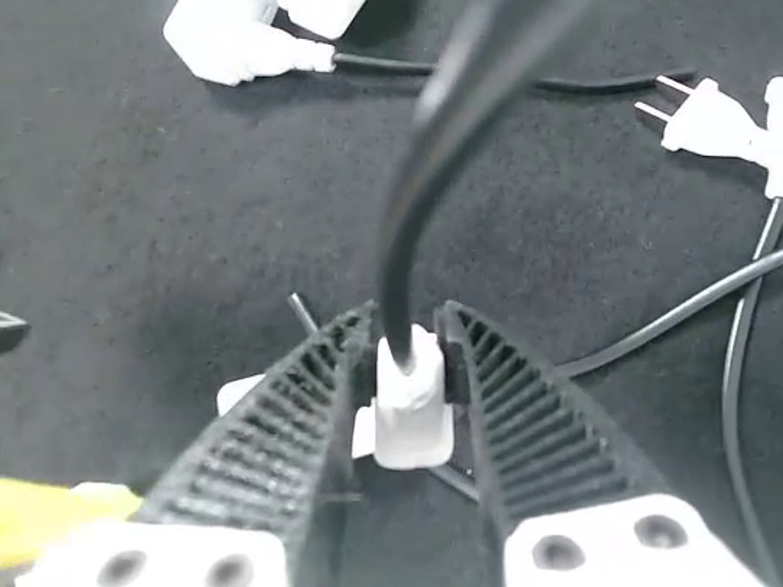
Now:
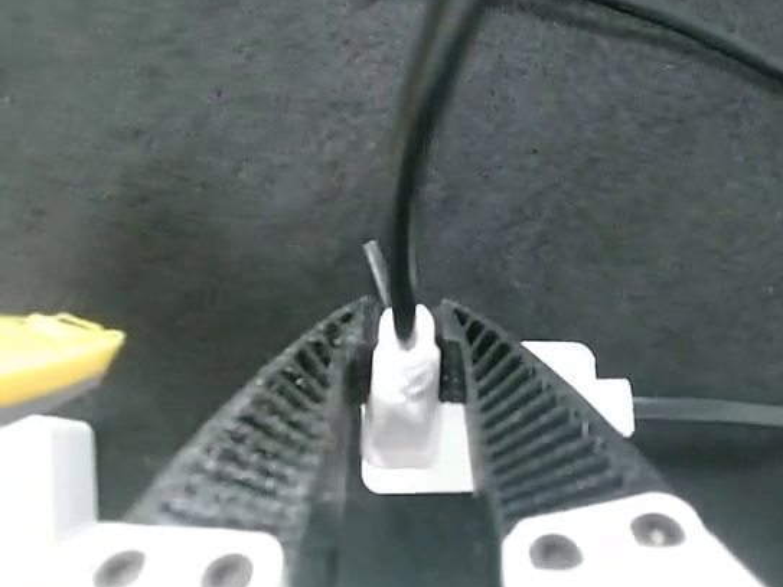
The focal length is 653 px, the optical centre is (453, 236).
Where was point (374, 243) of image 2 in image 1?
[295, 294]
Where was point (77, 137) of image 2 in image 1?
[69, 283]
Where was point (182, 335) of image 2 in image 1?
[177, 403]
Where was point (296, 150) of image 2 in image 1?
[227, 246]
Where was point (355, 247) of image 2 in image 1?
[283, 302]
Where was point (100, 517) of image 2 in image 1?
hidden
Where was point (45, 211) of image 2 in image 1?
[59, 343]
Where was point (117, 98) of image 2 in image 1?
[91, 247]
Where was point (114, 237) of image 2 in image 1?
[112, 347]
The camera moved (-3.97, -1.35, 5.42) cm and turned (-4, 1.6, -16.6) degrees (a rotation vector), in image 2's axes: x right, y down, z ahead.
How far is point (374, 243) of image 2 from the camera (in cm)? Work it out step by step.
Same point in image 1: (295, 294)
Lens distortion: small
Corrected for the turn = (295, 294) rotated by (4, -1.6, 16.6) degrees = (273, 199)
Parallax in x = 273 - 374 = -101 px
Pixels from centre = 273 - 453 = -180 px
Depth = (focal length * move right - pixels from centre * move ahead) / parallax = (653 * (-3.97) - (-180) * 5.42) / (-101) = (-2592.41 - (-975.6)) / (-101) = -1616.81 / (-101) = 16.0 cm
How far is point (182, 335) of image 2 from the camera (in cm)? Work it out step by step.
Same point in image 1: (177, 403)
Lens distortion: small
Corrected for the turn = (177, 403) rotated by (4, -1.6, 16.6) degrees = (129, 270)
Parallax in y = 270 - 335 = -65 px
Pixels from centre = 270 - 236 = 34 px
Depth = (focal length * move down - pixels from centre * move ahead) / parallax = (653 * (-1.35) - 34 * 5.42) / (-65) = (-881.55 - 184.28) / (-65) = -1065.83 / (-65) = 16.4 cm
